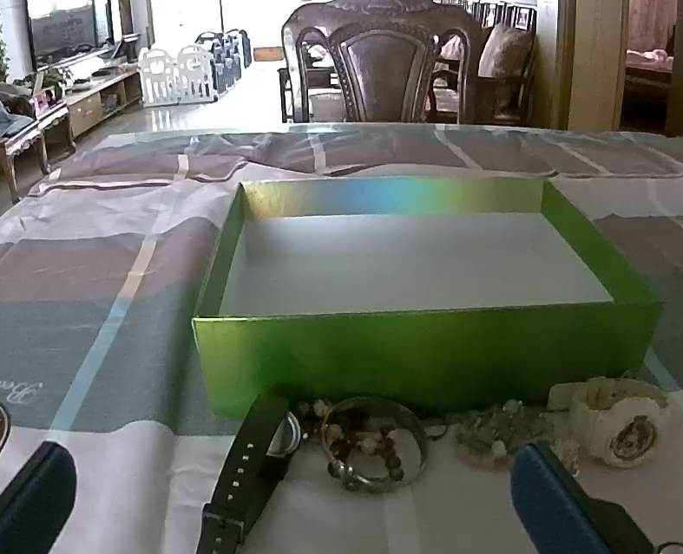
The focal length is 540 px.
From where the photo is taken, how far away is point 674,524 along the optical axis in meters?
0.227

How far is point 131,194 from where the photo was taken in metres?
0.627

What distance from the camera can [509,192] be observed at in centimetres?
46.1

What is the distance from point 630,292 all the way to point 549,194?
0.150m

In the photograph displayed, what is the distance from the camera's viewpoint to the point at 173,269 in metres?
0.453

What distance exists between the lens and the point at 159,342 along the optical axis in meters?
0.363

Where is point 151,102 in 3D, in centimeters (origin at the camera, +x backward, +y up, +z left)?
(-467.0, 168.0, 177.8)

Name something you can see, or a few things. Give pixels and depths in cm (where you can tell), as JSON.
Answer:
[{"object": "chunky watch", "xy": [621, 425], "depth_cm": 25.3}, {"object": "green box", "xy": [430, 355], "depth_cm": 28.7}, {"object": "bangle", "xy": [374, 442]}, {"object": "chair", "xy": [383, 65], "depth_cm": 113.4}, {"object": "strap watch", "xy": [244, 494], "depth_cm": 22.6}]

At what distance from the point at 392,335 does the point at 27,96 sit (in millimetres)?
3542

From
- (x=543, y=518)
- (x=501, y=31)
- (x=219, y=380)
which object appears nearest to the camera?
(x=543, y=518)

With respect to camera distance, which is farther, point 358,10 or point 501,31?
point 501,31

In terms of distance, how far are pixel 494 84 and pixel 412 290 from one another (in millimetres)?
2544

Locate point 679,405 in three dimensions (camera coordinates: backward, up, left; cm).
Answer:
(-30.5, -8.4, -23.4)

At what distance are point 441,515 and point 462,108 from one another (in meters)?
1.065

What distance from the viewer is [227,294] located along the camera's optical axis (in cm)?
36.6

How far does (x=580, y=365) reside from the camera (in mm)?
299

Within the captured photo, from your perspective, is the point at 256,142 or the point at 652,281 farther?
the point at 256,142

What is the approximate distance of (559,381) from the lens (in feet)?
0.998
